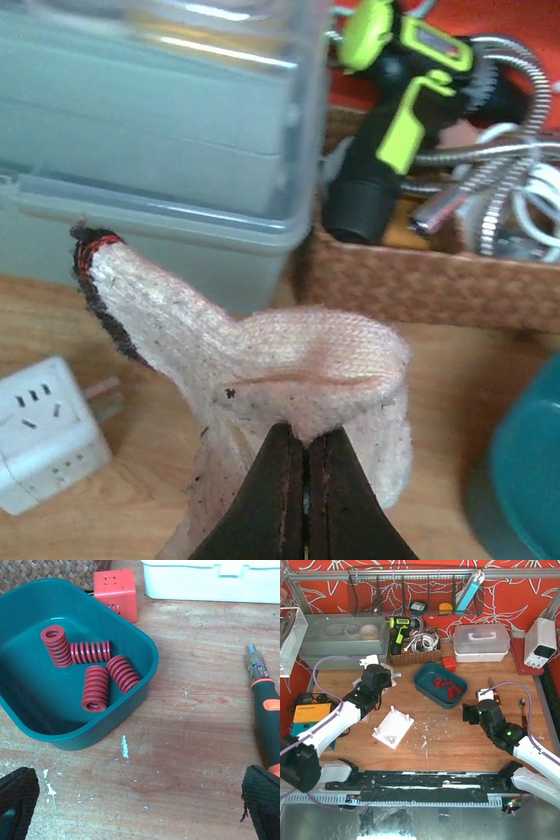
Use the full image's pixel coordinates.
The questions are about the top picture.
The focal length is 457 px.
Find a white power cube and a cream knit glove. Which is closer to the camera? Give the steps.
White power cube: at (29, 434), depth ~ 22.7 cm
Cream knit glove: at (309, 362), depth ~ 9.8 cm
Comparison: 9.8 < 22.7
Answer: cream knit glove
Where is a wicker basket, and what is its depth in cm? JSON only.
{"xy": [472, 280], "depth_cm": 33.2}
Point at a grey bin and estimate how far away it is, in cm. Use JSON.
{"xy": [122, 129], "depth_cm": 23.2}
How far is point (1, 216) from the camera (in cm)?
27.4
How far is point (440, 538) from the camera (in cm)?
5.3
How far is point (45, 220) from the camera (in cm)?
27.3
